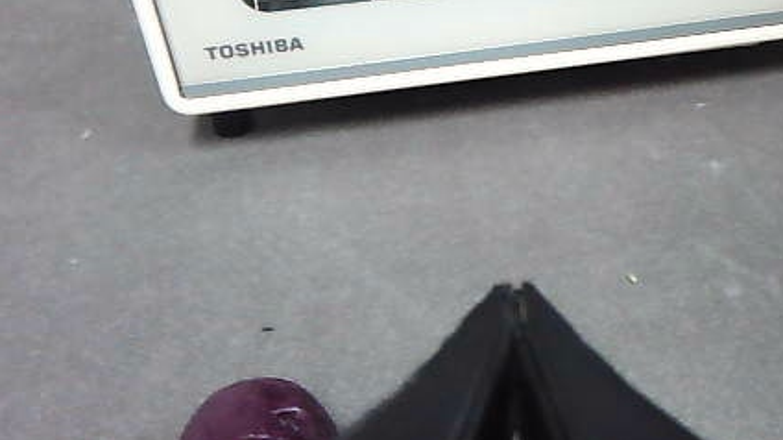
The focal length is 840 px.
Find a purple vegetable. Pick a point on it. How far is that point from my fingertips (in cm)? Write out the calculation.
Where the fingertips would meet: pixel (519, 343), depth ≈ 12.3 cm
Purple vegetable: pixel (263, 426), depth ≈ 21.2 cm
Forward = object depth − fingertip depth = 21.2 − 12.3 = 8.9 cm
Right of the fingertips ≈ -6.4 cm
Down from the fingertips ≈ 4.2 cm
Total distance = √(forward² + right² + down²) = √(8.9² + (-6.4)² + 4.2²) = 11.7 cm
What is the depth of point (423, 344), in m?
0.29
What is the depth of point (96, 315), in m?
0.31
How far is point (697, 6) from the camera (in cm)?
40.0
